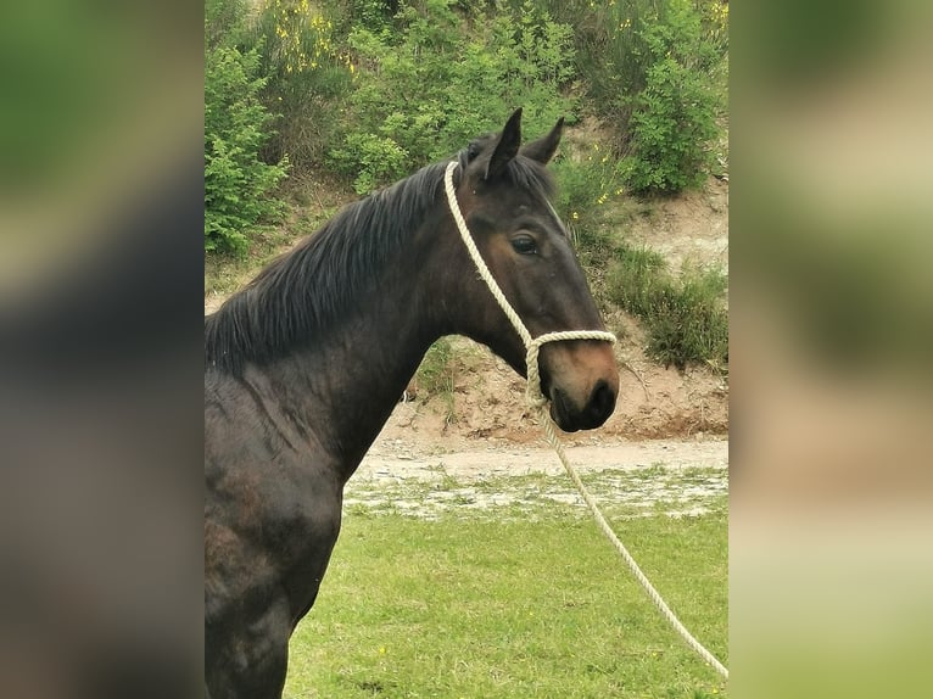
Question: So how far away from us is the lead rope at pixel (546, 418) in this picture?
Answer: 2.41 m

